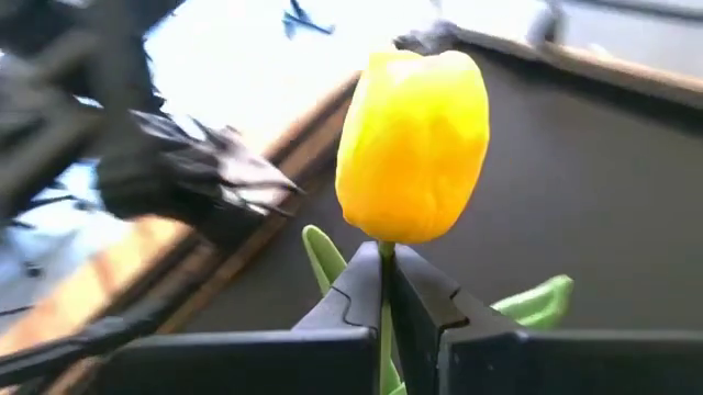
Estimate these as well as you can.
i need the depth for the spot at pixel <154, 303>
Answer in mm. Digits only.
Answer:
375
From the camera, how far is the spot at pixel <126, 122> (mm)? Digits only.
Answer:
305
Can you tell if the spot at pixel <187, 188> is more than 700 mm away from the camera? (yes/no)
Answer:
no
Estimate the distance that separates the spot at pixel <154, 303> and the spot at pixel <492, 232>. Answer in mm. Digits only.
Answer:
352
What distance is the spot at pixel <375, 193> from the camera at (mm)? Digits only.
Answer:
84
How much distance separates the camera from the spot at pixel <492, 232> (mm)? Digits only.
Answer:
326
